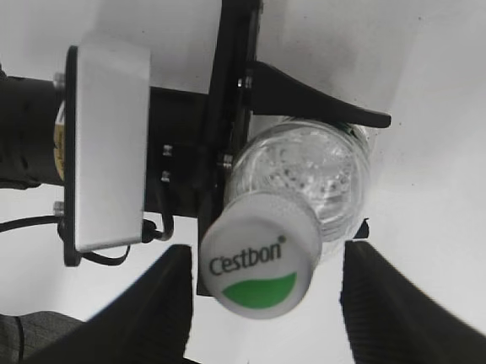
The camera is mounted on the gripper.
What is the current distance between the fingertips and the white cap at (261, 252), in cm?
The gap from the gripper tips to the white cap at (261, 252) is around 1.6 centimetres.

